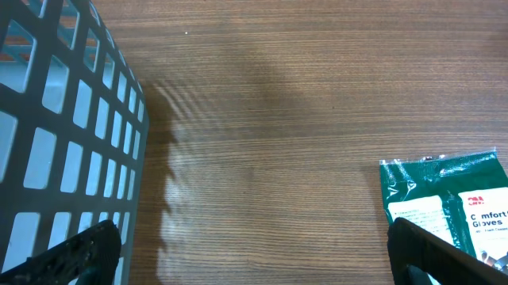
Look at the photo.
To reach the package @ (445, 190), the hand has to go right.
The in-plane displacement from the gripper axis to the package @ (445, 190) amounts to 0.199 metres right and 0.089 metres down.
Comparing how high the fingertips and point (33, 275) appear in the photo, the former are higher.
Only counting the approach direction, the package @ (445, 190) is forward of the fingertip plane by 0.147 metres.
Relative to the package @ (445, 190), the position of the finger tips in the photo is lower.
